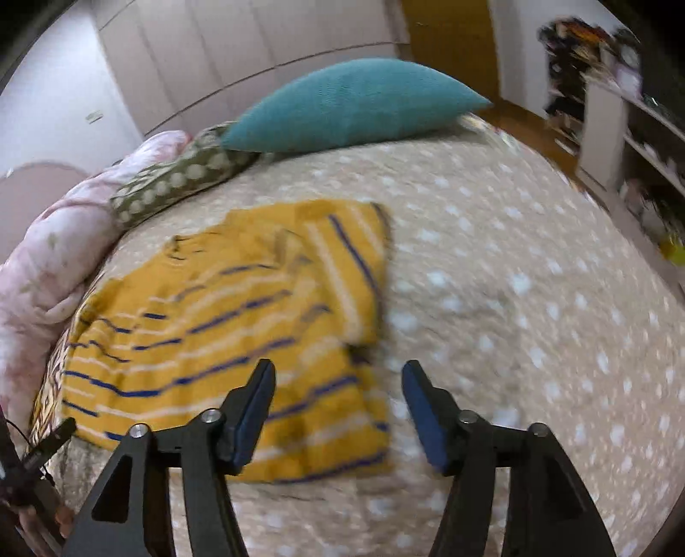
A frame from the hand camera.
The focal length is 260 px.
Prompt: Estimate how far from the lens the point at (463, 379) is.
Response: roughly 14.2 centimetres

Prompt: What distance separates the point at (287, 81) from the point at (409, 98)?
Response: roughly 164.6 centimetres

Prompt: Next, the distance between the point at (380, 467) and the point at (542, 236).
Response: roughly 23.1 centimetres

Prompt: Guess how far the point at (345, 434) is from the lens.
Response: roughly 11.8 centimetres

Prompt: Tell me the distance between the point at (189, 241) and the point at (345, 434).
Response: roughly 33.5 centimetres

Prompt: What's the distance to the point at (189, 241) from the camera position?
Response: roughly 32.8 centimetres

